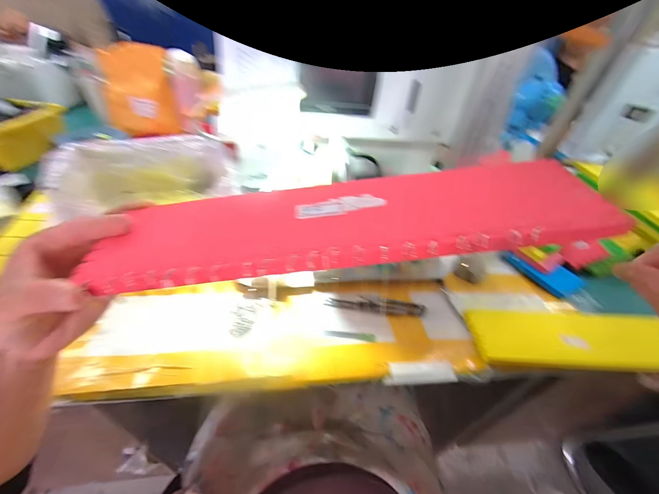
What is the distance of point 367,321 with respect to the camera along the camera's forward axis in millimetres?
403

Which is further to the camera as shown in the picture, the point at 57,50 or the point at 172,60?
the point at 57,50

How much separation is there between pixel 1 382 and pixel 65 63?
1.61 m

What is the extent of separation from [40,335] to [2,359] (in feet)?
0.09

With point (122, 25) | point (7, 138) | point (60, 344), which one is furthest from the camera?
point (122, 25)

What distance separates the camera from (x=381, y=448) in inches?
17.42

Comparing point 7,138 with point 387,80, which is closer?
point 387,80

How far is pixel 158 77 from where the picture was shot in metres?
0.85

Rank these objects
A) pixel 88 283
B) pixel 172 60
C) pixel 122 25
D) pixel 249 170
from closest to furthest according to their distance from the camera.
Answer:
pixel 88 283, pixel 249 170, pixel 172 60, pixel 122 25

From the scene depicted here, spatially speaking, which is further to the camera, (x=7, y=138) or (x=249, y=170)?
(x=7, y=138)

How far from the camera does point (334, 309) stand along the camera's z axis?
417mm

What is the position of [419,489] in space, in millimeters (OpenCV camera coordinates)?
(134, 361, 413)

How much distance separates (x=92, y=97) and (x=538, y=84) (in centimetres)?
139.1

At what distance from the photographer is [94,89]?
94.7 centimetres

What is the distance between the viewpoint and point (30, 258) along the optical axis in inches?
7.45

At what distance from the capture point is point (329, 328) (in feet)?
1.28

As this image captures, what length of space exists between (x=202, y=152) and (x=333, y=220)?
1.509ft

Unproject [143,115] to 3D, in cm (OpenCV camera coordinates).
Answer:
(-59.2, -42.0, 88.5)

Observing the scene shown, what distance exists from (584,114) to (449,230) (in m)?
1.43

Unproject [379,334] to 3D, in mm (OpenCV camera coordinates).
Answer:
(70, 122, 386)

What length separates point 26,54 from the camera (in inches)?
43.23

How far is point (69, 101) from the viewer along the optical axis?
122.1 centimetres

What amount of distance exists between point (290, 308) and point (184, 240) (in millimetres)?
243
